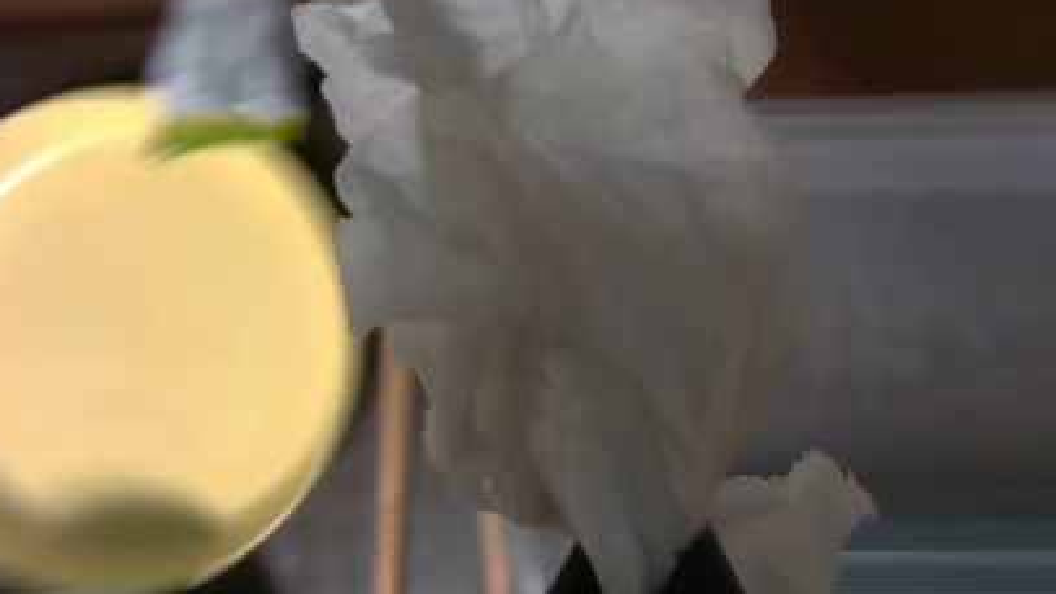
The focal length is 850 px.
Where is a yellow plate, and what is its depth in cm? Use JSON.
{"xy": [105, 348], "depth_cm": 32.4}
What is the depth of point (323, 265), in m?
0.319
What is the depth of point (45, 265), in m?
0.323
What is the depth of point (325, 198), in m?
0.319
